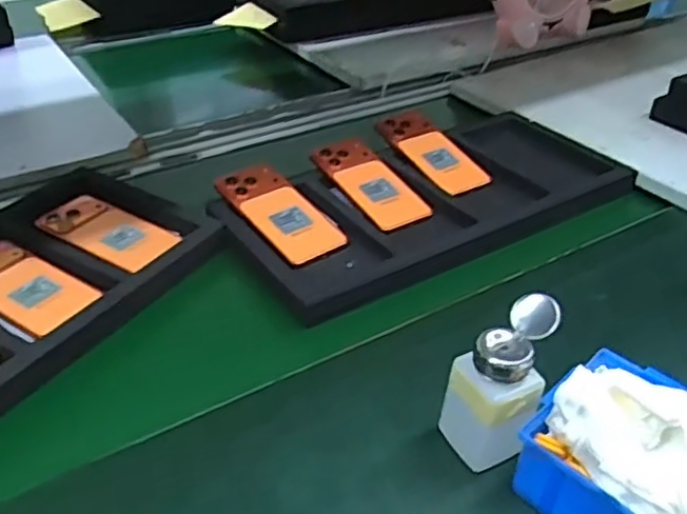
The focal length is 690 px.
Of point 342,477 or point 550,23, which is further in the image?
point 550,23

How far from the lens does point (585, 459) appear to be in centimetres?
44.7

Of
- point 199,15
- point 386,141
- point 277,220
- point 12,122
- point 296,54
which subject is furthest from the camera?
point 199,15

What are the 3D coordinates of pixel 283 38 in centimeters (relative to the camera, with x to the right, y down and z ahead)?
(-9.9, -36.3, 115.1)

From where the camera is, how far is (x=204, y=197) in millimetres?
778

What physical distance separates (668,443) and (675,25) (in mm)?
1070

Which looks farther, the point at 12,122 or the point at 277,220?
the point at 12,122

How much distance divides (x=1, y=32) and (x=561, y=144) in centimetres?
86.2

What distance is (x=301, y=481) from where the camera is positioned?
1.632 ft

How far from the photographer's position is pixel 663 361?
64.3 cm

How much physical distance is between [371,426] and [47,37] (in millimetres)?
923

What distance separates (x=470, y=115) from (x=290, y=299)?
1.731ft

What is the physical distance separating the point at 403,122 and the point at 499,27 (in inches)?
15.16

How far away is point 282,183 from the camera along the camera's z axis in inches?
30.85

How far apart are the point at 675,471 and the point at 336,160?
51.0cm

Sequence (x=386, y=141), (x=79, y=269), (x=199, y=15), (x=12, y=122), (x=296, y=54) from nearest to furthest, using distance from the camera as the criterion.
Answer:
(x=79, y=269), (x=386, y=141), (x=12, y=122), (x=296, y=54), (x=199, y=15)

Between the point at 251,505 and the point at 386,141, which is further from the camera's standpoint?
the point at 386,141

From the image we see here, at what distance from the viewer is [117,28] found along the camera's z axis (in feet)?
4.13

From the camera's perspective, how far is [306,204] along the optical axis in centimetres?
76.3

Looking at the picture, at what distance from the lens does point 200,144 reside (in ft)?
2.96

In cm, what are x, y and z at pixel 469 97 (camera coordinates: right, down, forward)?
(18.9, -24.0, 104.3)

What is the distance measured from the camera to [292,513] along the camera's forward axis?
18.89 inches

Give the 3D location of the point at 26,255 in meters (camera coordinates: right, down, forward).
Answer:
(-0.314, -0.002, 0.687)
